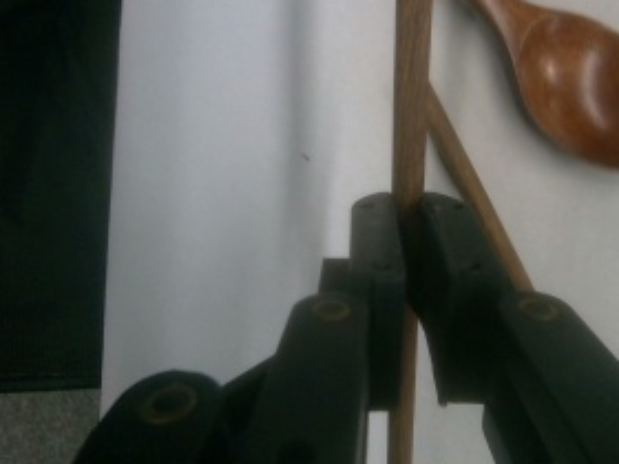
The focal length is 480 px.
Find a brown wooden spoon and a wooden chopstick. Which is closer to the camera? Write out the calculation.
Brown wooden spoon: pixel (586, 85), depth ≈ 14.8 cm
Wooden chopstick: pixel (412, 100), depth ≈ 8.6 cm
Depths: 8.6 < 14.8
Answer: wooden chopstick
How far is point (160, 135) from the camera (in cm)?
14.3
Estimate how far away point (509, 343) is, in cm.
6.5
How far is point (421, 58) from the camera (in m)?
0.083
